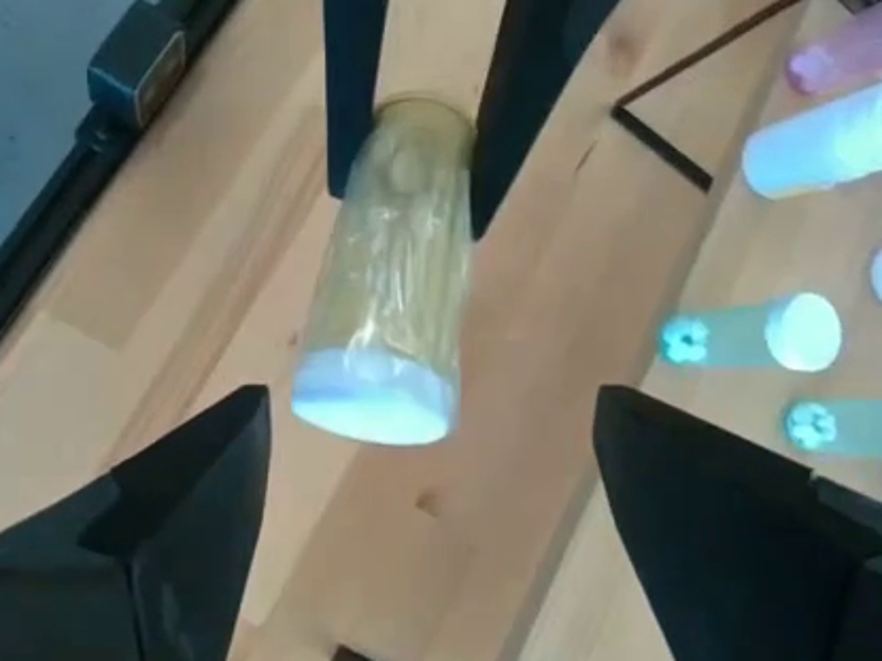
### What horizontal-and-vertical displacement aligns the gripper with the pale yellow bottle at column 375, row 379? Report lengths in cm. Answer in JSON. Use signs: + is left and up.
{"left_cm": 0.8, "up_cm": 1.0}

### depth of the pale yellow bottle at column 375, row 379
Report lengths in cm. Answer in JSON.
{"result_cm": 10.2}

